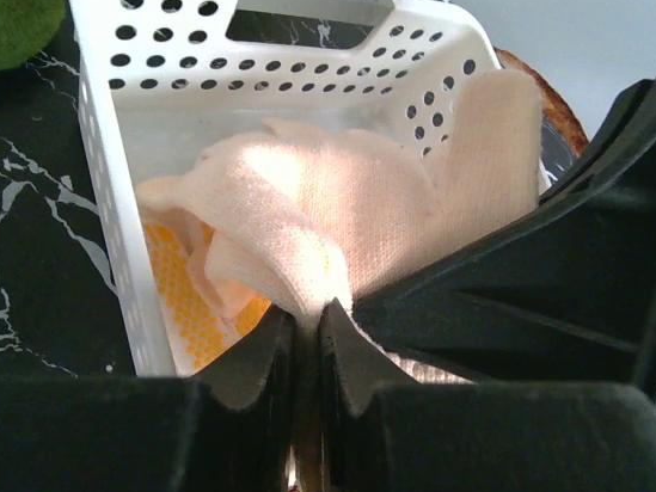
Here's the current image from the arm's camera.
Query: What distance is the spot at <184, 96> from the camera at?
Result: about 22.8cm
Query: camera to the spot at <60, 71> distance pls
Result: about 21.3cm
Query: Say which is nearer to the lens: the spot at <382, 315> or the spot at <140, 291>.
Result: the spot at <140, 291>
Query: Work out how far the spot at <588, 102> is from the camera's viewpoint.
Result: about 48.4cm
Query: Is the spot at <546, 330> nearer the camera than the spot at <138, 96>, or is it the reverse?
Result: the spot at <546, 330>
